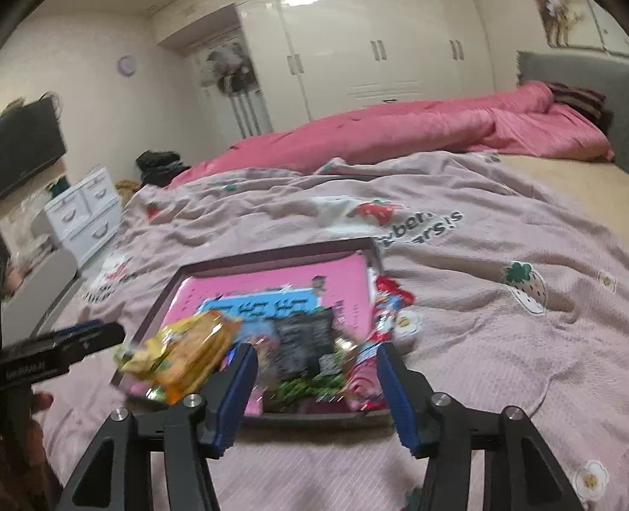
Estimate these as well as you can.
range to the tray at <274, 255> - 14.2 inches
proximity winner the black packet at <309, 345> vs the spot at pixel <354, 282> - the black packet at <309, 345>
the spot at pixel <301, 205> depth from viewpoint - 18.2 inches
